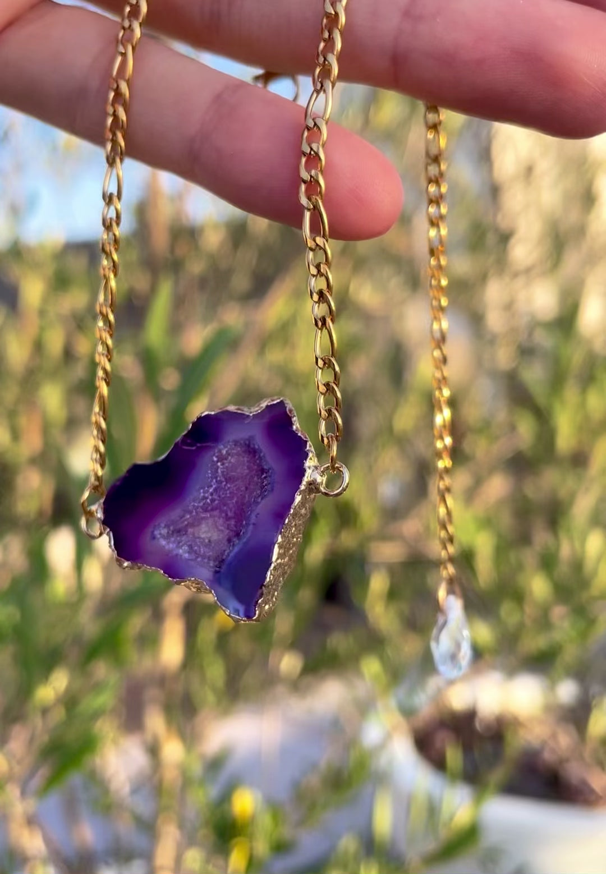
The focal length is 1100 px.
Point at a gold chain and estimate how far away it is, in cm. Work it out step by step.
Pixel: (439, 343)
Edges: (428, 105), (442, 608)
Apparent size = √((442 - 428)² + (608 - 105)²) = 503 px
Actual size ≈ 6.0 cm
Depth = focal length · actual size / apparent size = 1100 · 6.0 / 503 = 13.1 cm
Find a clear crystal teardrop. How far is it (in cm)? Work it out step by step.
Pixel: (451, 640)
Edges: (451, 679), (452, 595)
Apparent size = √((452 - 451)² + (679 - 595)²) = 84 px
Actual size ≈ 1.0 cm
Depth = focal length · actual size / apparent size = 1100 · 1.0 / 84 = 13.1 cm
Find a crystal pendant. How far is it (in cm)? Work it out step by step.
Pixel: (219, 506)
Edges: (130, 567), (307, 438)
Apparent size = √((307 - 130)² + (567 - 438)²) = 219 px
Actual size ≈ 2.4 cm
Depth = focal length · actual size / apparent size = 1100 · 2.4 / 219 = 12.1 cm
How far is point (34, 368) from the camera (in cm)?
18.2
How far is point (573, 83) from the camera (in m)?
0.111
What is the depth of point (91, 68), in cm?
13.4
